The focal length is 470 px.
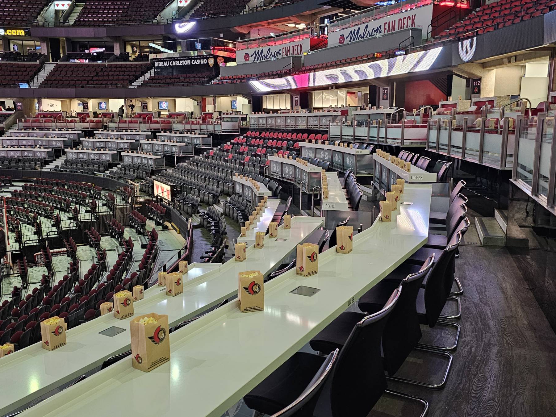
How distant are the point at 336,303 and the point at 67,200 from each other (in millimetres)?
16792

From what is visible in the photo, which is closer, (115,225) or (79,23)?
(115,225)

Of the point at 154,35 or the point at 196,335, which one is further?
the point at 154,35

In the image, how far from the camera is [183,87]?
33252 mm

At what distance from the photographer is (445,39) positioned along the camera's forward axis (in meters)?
17.3

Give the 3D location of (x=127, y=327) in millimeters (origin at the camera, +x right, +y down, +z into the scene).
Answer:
(-904, 716, 2862)

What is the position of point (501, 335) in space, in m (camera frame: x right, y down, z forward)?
(1.75, 1.00, 3.62)

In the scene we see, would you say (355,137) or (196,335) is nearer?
(196,335)

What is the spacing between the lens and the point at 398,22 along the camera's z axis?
21.2m

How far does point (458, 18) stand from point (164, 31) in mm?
24744

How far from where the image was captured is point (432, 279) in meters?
3.01

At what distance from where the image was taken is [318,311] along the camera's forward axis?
8.14 ft

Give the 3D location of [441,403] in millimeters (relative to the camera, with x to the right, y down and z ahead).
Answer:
(995, 1188, 2818)

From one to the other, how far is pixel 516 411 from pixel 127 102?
129 feet

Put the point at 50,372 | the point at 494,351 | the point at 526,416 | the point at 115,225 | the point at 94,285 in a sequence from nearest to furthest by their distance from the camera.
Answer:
the point at 50,372 < the point at 526,416 < the point at 494,351 < the point at 94,285 < the point at 115,225

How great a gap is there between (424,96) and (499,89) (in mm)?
4996

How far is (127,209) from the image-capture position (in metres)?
17.0

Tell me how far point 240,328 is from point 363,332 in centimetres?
65

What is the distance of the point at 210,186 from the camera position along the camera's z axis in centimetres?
1615

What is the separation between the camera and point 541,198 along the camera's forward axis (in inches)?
172

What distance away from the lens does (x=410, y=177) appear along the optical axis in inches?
269

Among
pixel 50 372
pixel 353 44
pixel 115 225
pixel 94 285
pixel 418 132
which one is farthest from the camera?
pixel 353 44

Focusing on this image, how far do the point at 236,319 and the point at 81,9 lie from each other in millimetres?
46147
